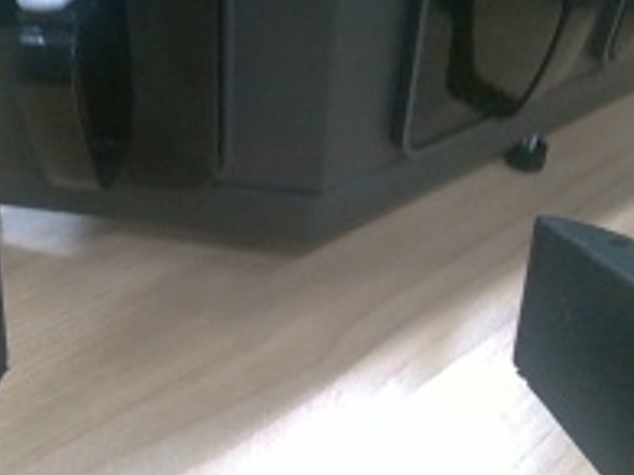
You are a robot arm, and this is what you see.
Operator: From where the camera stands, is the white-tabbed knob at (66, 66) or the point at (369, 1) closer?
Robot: white-tabbed knob at (66, 66)
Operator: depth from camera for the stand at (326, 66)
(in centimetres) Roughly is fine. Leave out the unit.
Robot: 18
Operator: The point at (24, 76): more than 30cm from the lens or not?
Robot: no
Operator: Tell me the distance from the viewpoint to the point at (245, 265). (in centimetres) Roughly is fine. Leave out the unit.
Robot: 24
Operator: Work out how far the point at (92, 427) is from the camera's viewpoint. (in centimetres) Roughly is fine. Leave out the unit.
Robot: 19
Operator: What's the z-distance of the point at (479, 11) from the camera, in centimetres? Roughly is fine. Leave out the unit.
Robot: 20
